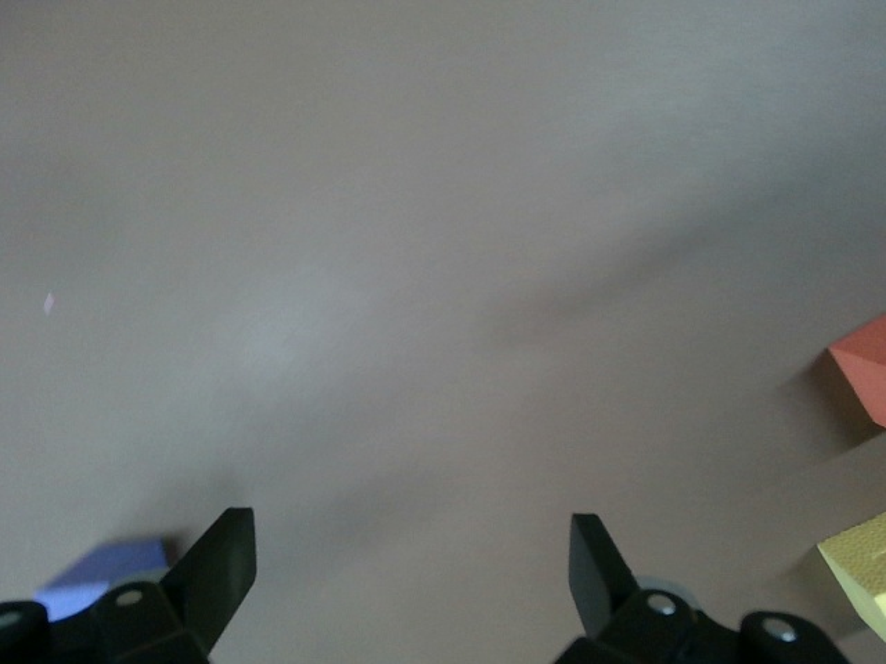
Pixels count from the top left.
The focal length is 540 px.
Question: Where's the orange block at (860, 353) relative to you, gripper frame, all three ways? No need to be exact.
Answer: Shift 0.27 m right, 0.04 m up and 0.17 m forward.

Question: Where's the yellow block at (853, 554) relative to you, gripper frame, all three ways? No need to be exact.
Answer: Shift 0.27 m right, 0.09 m down and 0.18 m forward.

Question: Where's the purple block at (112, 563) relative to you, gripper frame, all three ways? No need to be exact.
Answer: Shift 0.24 m left, 0.13 m down and 0.22 m forward.

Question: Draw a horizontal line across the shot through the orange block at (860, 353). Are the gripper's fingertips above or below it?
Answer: In the shot, the gripper's fingertips are below the orange block at (860, 353).

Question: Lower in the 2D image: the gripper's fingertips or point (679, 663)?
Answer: Point (679, 663) is lower in the 2D image.

